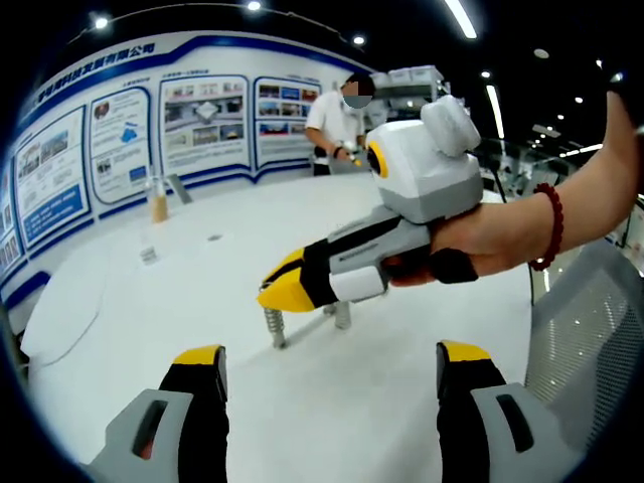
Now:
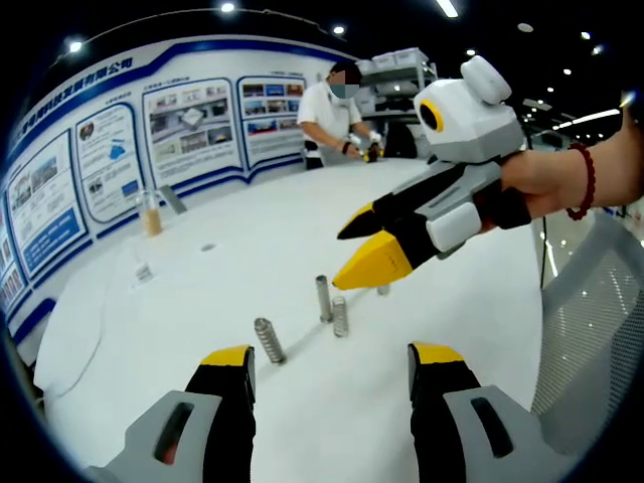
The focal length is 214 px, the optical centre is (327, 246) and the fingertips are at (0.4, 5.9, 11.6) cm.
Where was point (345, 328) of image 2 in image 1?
[348, 321]
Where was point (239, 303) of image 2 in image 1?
[236, 297]
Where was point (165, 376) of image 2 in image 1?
[158, 356]
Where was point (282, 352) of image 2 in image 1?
[284, 338]
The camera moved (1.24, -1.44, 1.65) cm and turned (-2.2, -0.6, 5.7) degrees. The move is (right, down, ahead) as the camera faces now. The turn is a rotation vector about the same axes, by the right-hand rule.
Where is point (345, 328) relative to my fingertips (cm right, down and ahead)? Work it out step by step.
Same point in image 1: (348, 321)
Lens distortion: too large to triangulate
Depth ≈ 21.1 cm
Right of the camera ≈ 1.9 cm
Down from the camera ≈ 8.5 cm
Offset = (right, down, depth) − fingertips = (1.9, 8.5, 21.1) − (0.4, 5.9, 11.6) = (1.5, 2.6, 9.5) cm
Would closing now pinch that exact spot? no
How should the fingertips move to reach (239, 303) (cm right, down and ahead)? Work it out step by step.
Same point in image 1: (236, 297)
Lens distortion: too large to triangulate
Depth ≈ 26.8 cm
Right of the camera ≈ -11.9 cm
Down from the camera ≈ 7.7 cm
Offset = (right, down, depth) − fingertips = (-11.9, 7.7, 26.8) − (0.4, 5.9, 11.6) = (-12.3, 1.8, 15.2) cm
Would closing now pinch that exact spot? no
